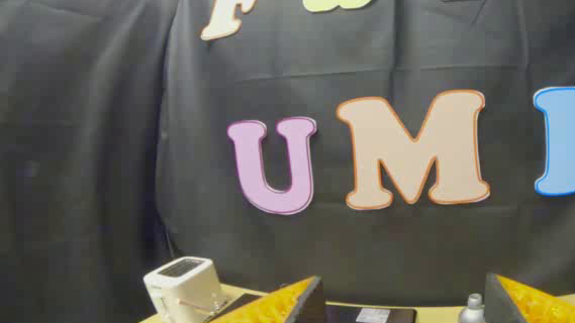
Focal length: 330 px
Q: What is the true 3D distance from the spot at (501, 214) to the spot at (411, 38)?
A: Around 55.4 centimetres
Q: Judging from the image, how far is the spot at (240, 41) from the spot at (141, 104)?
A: Around 46.0 centimetres
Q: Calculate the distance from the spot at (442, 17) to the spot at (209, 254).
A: Around 110.7 centimetres
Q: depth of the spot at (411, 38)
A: Around 72.8 centimetres
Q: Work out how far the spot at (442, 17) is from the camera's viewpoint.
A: Around 68.6 centimetres
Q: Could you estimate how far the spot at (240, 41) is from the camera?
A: Around 99.6 centimetres
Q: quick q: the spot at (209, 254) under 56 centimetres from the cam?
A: No
